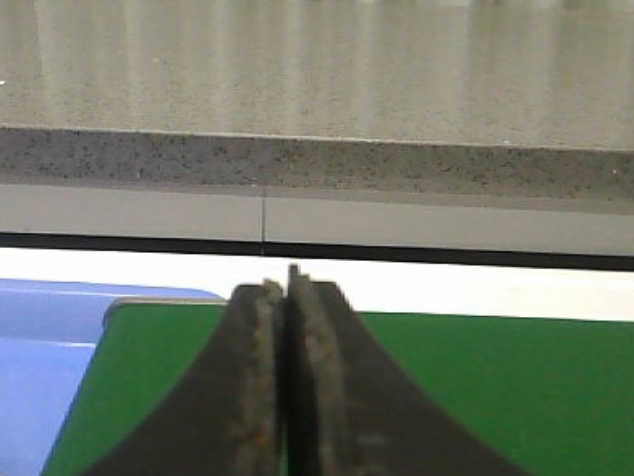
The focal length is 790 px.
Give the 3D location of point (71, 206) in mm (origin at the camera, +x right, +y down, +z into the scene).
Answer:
(-180, -23, 579)

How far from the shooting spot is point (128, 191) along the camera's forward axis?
0.573 meters

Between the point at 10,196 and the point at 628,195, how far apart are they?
1.463 ft

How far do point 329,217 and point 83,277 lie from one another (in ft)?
0.589

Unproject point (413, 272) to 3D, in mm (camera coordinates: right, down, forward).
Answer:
(69, 24, 579)

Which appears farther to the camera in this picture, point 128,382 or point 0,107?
point 0,107

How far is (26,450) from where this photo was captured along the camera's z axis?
1.296 ft

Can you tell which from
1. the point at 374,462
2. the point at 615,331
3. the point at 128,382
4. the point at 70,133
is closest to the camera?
the point at 374,462

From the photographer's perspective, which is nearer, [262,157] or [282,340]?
[282,340]

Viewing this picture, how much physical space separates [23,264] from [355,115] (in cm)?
26.6

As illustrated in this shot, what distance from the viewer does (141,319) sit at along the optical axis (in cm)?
38.1

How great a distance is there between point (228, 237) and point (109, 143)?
0.370 ft

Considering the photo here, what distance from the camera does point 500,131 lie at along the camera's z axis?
22.86 inches

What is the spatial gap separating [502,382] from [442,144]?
237 mm

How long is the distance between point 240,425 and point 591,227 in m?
0.552

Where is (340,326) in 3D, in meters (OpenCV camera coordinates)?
(0.003, 0.011, 0.106)

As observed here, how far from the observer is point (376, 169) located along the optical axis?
0.563 m

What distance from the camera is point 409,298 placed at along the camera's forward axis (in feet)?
1.795

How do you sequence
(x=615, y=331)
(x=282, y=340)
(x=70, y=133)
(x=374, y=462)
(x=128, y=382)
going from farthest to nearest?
(x=70, y=133), (x=615, y=331), (x=128, y=382), (x=282, y=340), (x=374, y=462)

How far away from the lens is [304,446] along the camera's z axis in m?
0.099

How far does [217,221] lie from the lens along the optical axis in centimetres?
58.7

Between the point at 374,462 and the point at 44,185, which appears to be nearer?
the point at 374,462

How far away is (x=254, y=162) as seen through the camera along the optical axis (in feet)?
1.837
